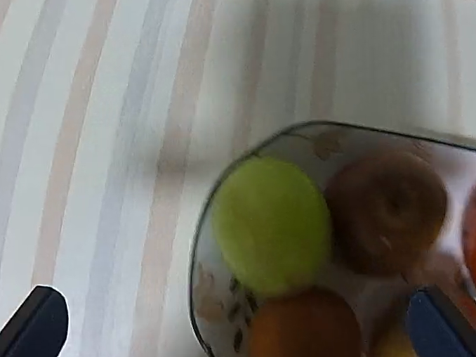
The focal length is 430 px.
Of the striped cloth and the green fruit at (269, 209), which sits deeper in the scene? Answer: the striped cloth
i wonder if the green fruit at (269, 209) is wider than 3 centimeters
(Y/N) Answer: Y
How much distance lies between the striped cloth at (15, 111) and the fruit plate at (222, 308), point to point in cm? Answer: 17.0 centimeters
